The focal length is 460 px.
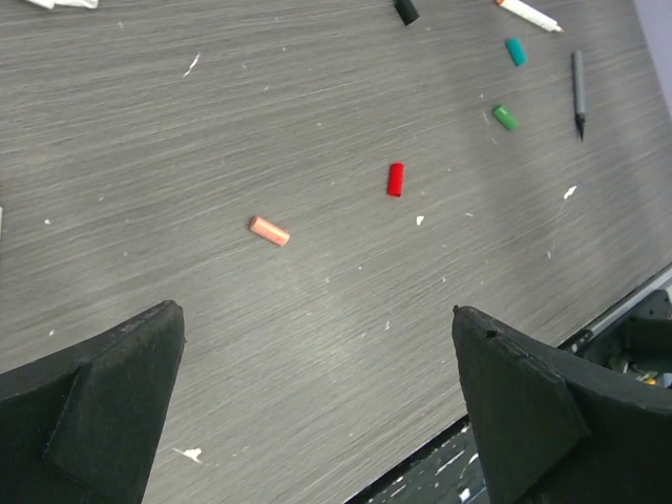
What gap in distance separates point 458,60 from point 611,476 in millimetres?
490

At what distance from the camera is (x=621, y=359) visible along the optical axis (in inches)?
21.22

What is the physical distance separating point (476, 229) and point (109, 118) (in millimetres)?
349

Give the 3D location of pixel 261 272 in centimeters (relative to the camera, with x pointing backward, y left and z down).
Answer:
(-35.9, 5.9, 1.6)

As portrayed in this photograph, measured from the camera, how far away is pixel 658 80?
67.7 cm

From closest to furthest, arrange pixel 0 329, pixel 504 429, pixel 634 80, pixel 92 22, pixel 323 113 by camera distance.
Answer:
pixel 504 429 < pixel 0 329 < pixel 92 22 < pixel 323 113 < pixel 634 80

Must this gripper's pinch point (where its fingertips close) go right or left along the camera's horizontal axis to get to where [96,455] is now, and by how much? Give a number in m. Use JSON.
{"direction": "left", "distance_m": 0.042}

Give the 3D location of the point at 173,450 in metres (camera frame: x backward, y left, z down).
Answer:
(-0.314, 0.114, 0.140)

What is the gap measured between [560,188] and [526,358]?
509 millimetres

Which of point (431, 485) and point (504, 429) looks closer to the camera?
point (504, 429)

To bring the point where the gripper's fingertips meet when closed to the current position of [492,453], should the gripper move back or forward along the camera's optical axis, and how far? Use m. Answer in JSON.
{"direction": "back", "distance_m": 0.036}

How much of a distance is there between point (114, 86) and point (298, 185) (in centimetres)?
15.5

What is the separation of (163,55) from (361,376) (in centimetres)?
30.3

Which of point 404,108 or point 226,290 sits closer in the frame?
point 226,290

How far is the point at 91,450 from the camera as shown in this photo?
88mm

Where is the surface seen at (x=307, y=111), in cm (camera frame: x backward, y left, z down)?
(-39.4, 2.5, -12.2)

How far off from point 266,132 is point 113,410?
307 millimetres

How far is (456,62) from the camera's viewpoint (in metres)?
0.485

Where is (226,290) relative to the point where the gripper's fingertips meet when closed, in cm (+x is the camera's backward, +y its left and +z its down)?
(-19.5, 7.7, 1.0)

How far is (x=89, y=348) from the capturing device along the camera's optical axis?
98 mm

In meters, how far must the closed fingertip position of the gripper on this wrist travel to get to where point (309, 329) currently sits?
0.228

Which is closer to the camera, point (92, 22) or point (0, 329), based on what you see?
point (0, 329)

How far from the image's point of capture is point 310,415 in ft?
1.195

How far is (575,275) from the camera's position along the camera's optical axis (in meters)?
0.538

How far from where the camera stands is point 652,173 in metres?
0.641

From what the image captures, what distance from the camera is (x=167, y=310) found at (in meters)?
0.133

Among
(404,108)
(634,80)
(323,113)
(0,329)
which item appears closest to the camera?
(0,329)
